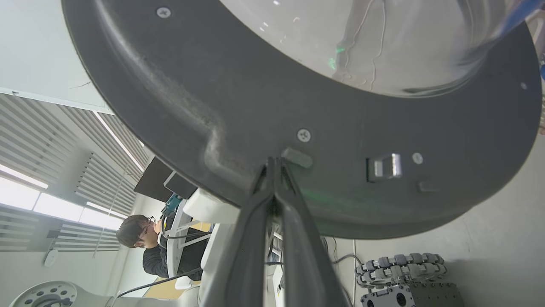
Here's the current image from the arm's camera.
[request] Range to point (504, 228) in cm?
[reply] 41.3 cm
